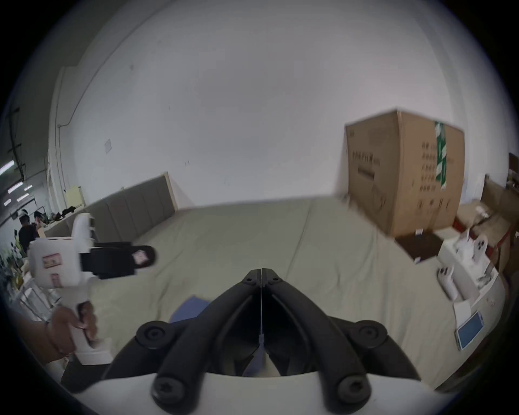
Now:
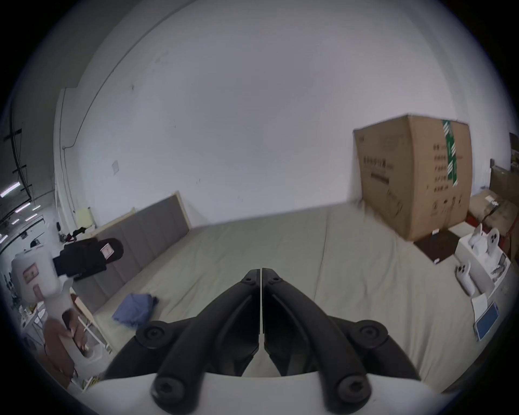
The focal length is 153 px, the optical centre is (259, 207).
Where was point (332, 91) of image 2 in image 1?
[328, 85]
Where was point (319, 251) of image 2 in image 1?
[297, 238]
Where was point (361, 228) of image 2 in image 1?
[342, 220]
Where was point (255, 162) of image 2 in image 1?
[244, 148]
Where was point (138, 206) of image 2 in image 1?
[127, 186]
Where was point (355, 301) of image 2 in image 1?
[326, 289]
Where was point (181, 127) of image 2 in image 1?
[175, 109]
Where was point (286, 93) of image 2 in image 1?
[282, 83]
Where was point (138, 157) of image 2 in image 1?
[131, 138]
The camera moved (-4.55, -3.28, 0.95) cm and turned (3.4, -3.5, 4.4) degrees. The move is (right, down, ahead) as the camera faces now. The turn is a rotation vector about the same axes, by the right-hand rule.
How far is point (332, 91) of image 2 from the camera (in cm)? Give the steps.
Match in image 1: (328, 85)
Lens distortion: too large to triangulate
Depth by eye ~ 77.4 cm
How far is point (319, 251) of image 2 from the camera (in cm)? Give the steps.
Match in image 1: (297, 238)
Lens distortion: small
Without the rotation = (297, 238) rotated by (-3.4, 3.5, -4.4) degrees = (310, 245)
Shift in x = 310 - 319 = -9 px, too small to triangulate
Depth by eye ~ 59.7 cm
